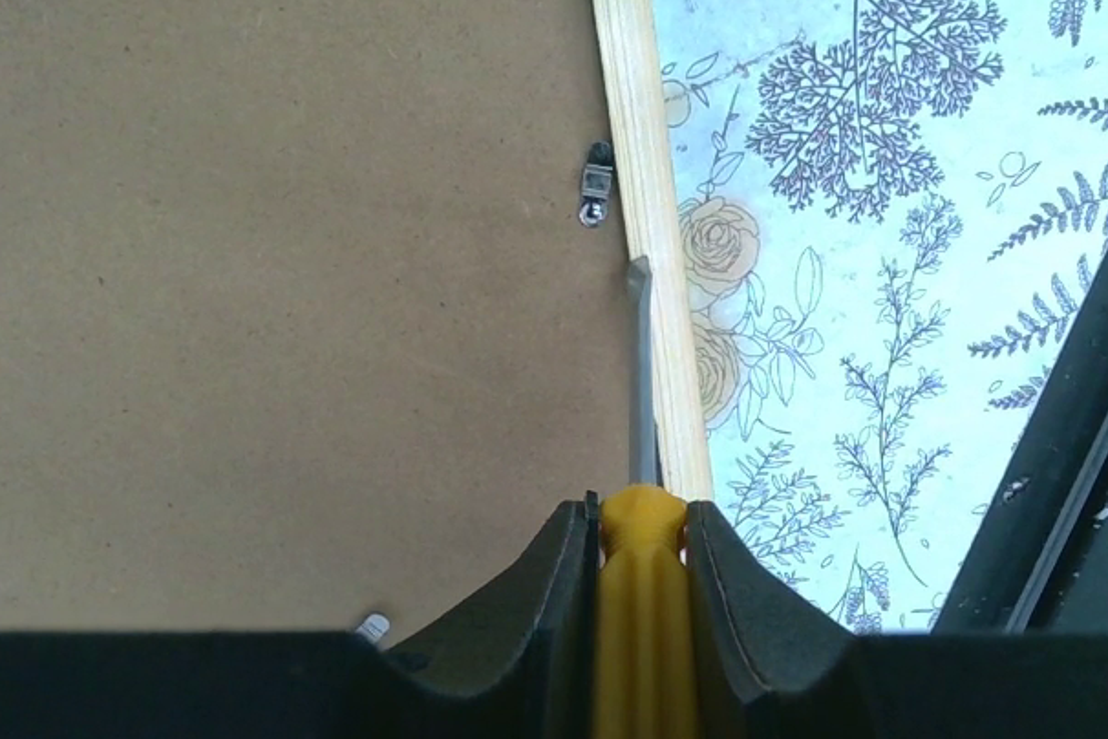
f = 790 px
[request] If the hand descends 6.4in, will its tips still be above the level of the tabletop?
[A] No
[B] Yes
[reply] [A]
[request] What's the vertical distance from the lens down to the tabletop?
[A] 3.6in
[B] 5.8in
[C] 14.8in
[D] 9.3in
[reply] [D]
